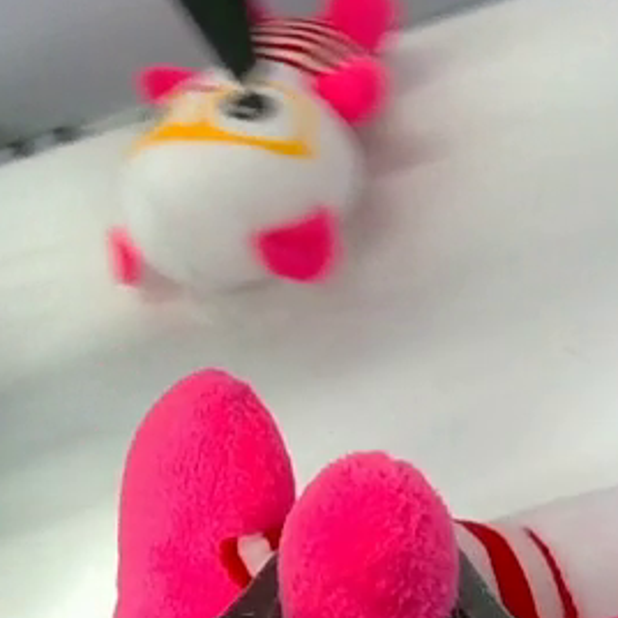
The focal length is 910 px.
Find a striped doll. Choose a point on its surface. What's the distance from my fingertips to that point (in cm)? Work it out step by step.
Where the fingertips would meet: at (371, 561), depth ≈ 14.9 cm
Striped doll: at (243, 176), depth ≈ 40.4 cm
Forward = object depth − fingertip depth = 40.4 − 14.9 = 25.5 cm
Right of the fingertips ≈ -6.4 cm
Down from the fingertips ≈ -13.8 cm
Straight-line distance = √(forward² + right² + down²) = √(25.5² + (-6.4)² + (-13.8)²) = 29.7 cm
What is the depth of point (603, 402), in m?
0.404
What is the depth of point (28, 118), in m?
0.619
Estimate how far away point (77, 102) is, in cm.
62.0
